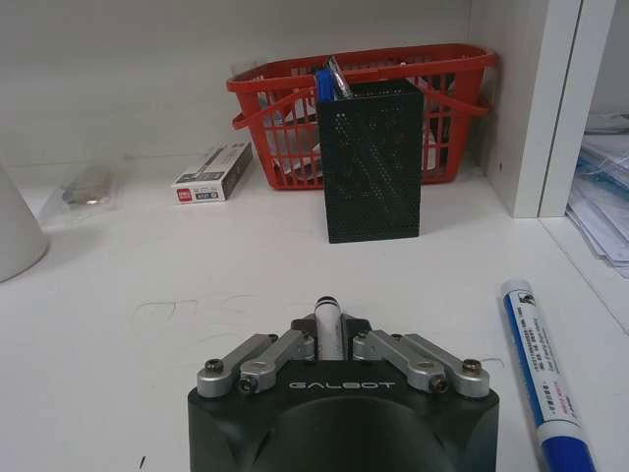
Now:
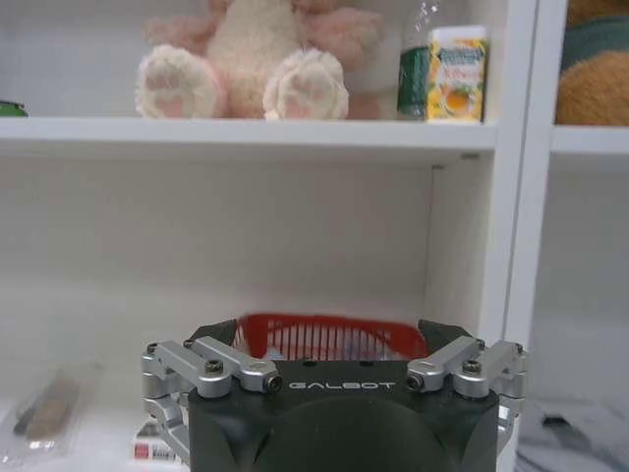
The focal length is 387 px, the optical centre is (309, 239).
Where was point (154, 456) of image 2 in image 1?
[198, 198]
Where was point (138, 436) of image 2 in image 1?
[177, 182]
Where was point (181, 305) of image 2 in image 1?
[194, 71]
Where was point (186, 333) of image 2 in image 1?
[206, 104]
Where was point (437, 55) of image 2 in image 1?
out of view
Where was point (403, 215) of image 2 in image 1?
out of view
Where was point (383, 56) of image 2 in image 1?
out of view
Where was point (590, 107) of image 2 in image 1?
out of view
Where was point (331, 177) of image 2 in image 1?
out of view
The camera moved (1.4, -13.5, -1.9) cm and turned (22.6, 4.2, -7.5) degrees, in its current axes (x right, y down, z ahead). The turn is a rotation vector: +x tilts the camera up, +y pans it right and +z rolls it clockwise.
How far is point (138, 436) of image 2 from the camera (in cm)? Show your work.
Same point in image 1: (177, 182)
Lens distortion: small
Corrected for the turn = (177, 182) rotated by (-22.6, -4.2, 7.5) degrees = (141, 317)
Disparity in y = 317 − 436 = -119 px
Pixels from centre = 317 − 239 = 78 px
Depth = (focal length × move down − pixels from centre × move ahead) / disparity = (387 × (-13.5) − 78 × (-1.9)) / (-119) = (-5224.5 − (-148.2)) / (-119) = -5076.3 / (-119) = 42.7 cm
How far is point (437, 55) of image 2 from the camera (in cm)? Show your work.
Same point in image 1: out of view, so can't triangulate
Depth ≈ 30.5 cm
